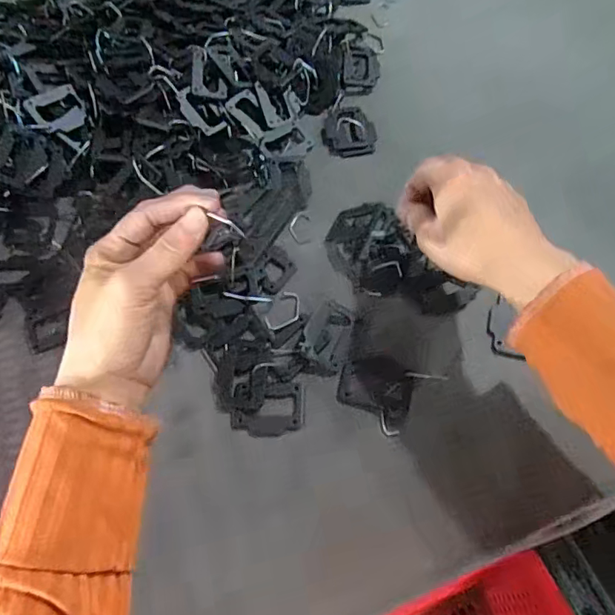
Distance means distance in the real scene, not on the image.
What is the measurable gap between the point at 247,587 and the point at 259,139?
0.370 metres

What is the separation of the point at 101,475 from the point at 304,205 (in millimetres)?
284

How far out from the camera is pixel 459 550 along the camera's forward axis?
0.319 meters

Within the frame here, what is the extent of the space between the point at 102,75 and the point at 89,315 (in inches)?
12.10

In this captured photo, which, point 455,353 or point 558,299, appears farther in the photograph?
point 455,353

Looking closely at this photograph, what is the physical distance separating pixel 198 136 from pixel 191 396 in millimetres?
251

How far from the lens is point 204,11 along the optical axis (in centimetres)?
56.1

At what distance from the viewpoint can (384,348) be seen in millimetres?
381

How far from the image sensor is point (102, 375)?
10.37 inches

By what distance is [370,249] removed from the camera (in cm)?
41.6

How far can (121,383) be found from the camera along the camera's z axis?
0.895 feet

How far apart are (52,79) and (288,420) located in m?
0.392

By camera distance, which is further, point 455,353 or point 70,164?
point 70,164

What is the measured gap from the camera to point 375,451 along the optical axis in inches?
13.79

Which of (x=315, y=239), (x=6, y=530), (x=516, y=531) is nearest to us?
(x=6, y=530)

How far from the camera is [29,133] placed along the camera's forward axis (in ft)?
1.468

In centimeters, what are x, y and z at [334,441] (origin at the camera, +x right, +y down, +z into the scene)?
(1.9, 9.5, 35.5)

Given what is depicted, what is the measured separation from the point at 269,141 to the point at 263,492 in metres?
0.315

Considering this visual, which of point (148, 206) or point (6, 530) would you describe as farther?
point (148, 206)

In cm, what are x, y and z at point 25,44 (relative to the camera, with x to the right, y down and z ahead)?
(-28.5, -26.6, 50.5)

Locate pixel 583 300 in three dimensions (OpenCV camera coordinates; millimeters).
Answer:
(141, -4, 256)

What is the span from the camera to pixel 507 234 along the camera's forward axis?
29.0 centimetres

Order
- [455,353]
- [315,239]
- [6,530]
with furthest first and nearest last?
1. [315,239]
2. [455,353]
3. [6,530]
